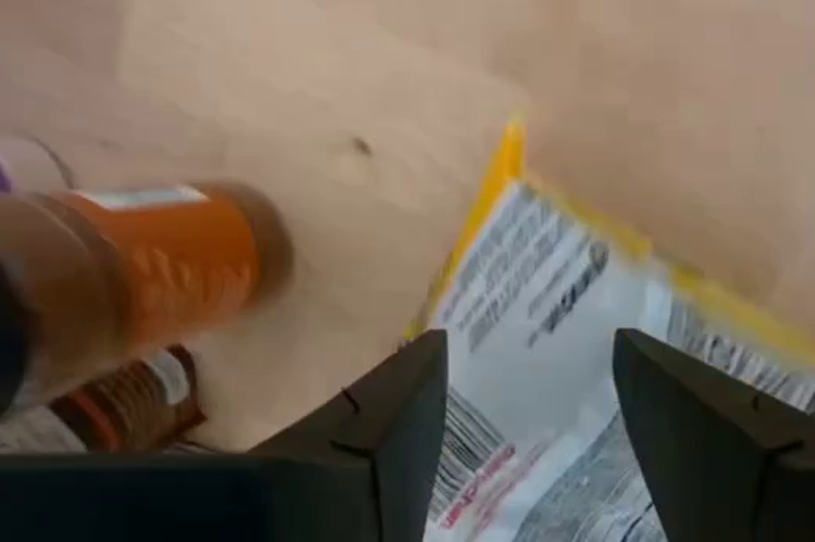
Please estimate the fingertips' distance from the packet at x=580, y=361.
Answer: 0.018 metres
Please estimate the fingertips' distance from the orange-lidded bottle at x=147, y=267.
Answer: 0.092 metres
